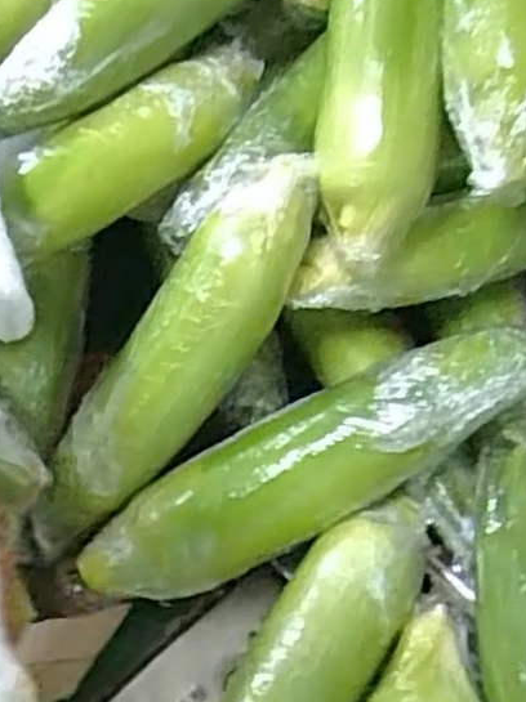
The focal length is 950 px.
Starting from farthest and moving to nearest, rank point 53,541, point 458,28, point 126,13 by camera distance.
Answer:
point 53,541, point 126,13, point 458,28

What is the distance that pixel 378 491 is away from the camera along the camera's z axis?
0.451 metres

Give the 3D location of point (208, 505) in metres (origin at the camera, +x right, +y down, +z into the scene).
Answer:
(-0.026, 0.072, 0.447)

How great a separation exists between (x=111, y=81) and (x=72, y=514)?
215 mm

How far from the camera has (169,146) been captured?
17.91 inches

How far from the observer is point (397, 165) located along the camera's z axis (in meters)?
0.410

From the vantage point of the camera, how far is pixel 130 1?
43.7 centimetres

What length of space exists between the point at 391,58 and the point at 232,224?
0.340ft

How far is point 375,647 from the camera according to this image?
16.68 inches

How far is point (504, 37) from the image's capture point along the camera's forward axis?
0.384 m

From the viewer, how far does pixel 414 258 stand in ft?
1.502

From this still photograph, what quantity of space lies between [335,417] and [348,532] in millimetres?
54

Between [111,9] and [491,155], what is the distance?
0.191 m

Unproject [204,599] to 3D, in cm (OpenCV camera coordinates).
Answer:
(-3.0, 12.6, 48.3)

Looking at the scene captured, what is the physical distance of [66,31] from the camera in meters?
0.440

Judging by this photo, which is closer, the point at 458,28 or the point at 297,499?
the point at 458,28

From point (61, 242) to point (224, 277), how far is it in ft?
0.295

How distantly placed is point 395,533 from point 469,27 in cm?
22.4

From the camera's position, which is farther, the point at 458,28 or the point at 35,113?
the point at 35,113

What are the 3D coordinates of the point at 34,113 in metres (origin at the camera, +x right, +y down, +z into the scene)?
(-0.111, -0.115, 0.446)

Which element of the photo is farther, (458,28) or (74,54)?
(74,54)

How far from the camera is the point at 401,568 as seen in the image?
17.16 inches

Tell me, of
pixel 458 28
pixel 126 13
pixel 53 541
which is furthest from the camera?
pixel 53 541
